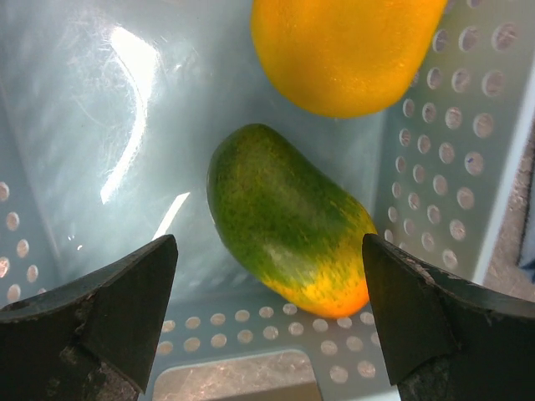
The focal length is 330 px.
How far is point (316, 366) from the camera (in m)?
0.165
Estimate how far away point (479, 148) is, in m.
0.126
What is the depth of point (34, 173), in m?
0.162
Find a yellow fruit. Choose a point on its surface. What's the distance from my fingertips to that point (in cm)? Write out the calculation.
Where the fingertips would meet: at (267, 242), depth ≈ 14.9 cm
Yellow fruit: at (344, 58), depth ≈ 11.3 cm
Ahead = object depth - fingertip depth = 11.3 - 14.9 = -3.6 cm
Right of the fingertips ≈ 2.7 cm
Down from the fingertips ≈ -6.8 cm
Straight-line distance = sqrt(ahead^2 + right^2 + down^2) = sqrt((-3.6)^2 + 2.7^2 + (-6.8)^2) = 8.2 cm
